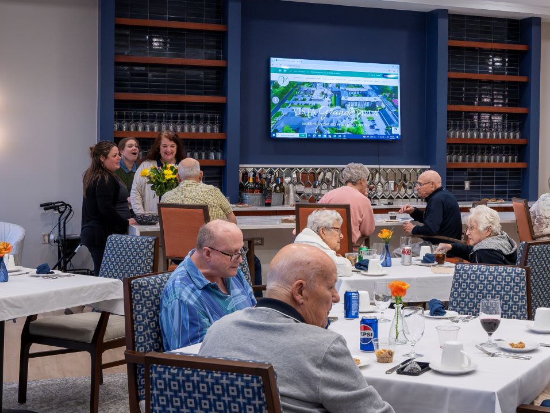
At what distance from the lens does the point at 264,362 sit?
239 cm

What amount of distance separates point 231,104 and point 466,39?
11.1ft

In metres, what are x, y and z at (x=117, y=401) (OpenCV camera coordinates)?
(-0.98, 1.23, 5.60)

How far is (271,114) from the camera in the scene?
10.2 m

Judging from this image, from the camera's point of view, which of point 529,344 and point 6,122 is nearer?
point 529,344

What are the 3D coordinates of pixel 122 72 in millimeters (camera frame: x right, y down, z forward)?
(-1675, -1506, 9790)

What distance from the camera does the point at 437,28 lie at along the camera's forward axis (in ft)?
34.1

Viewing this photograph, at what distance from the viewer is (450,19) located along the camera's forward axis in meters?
10.9

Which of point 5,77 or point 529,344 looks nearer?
point 529,344

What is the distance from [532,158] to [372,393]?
30.2 feet

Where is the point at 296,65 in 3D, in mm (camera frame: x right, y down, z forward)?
(280, -1701, 10208)

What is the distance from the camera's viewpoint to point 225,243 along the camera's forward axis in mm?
3596

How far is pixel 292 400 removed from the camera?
96.6 inches

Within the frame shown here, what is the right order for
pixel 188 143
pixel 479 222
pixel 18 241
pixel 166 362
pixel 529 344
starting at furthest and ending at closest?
pixel 188 143 > pixel 18 241 > pixel 479 222 > pixel 529 344 > pixel 166 362

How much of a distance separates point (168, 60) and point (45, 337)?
5.05 meters

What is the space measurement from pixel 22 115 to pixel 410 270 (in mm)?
5497

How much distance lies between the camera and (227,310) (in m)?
3.75

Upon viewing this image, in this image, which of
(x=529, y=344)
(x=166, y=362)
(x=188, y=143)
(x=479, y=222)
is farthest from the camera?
(x=188, y=143)

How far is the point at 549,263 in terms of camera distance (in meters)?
5.54

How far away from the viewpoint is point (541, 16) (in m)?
10.9

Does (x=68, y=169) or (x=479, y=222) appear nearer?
(x=479, y=222)

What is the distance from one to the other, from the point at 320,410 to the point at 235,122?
24.6 feet

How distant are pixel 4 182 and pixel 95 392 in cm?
495
